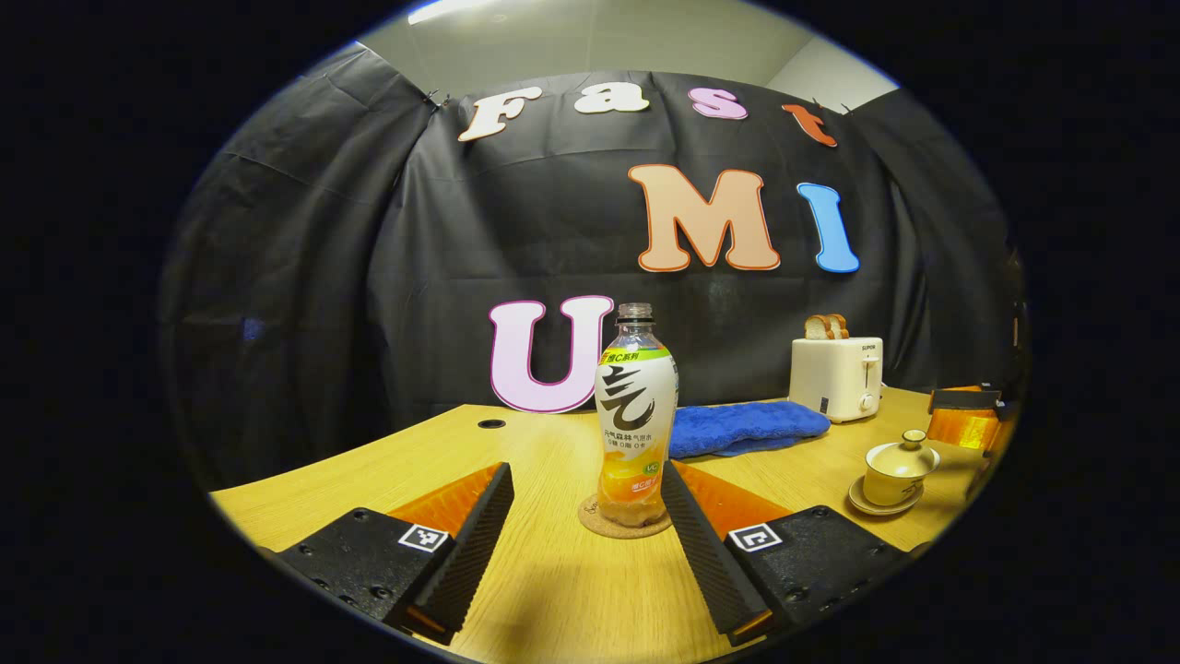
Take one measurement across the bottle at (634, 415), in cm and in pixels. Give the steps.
Actual size ≈ 5.4 cm
Endpoints: (598, 415), (673, 415)
Apparent size = 673 - 598 = 75 px
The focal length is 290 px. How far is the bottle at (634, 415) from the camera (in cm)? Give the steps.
Distance = focal length * actual size / apparent size = 290 * 5.4 / 75 = 20.9 cm
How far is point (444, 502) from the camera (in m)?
0.093
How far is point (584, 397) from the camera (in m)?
0.644
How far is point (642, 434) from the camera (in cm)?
19.4
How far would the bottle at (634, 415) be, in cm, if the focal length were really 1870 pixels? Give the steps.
Distance = focal length * actual size / apparent size = 1870 * 5.4 / 75 = 134.6 cm
